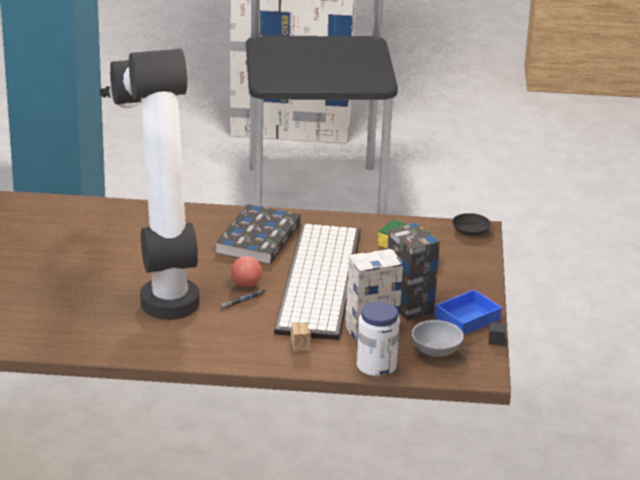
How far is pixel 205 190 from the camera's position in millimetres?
5173

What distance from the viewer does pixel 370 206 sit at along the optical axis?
16.783ft

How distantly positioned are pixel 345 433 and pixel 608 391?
724 mm

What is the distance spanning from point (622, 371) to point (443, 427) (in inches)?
22.28

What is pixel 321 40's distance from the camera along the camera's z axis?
507.9 cm

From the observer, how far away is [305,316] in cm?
326.6

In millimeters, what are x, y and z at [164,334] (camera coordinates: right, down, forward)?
(-307, 187, 3224)

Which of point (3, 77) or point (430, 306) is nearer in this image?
point (430, 306)

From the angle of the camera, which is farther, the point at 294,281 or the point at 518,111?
the point at 518,111

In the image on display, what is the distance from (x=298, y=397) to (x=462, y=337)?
3.626ft

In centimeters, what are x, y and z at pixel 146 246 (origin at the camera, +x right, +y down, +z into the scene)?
(-34.1, 1.3, 321.0)

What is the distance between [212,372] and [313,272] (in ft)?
1.315

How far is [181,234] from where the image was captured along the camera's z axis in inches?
126.79

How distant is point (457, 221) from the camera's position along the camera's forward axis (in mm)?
3636

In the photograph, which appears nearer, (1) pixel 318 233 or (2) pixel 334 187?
(1) pixel 318 233

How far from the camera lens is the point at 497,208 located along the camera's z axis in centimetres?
513.0

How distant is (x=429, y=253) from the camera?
10.637 feet
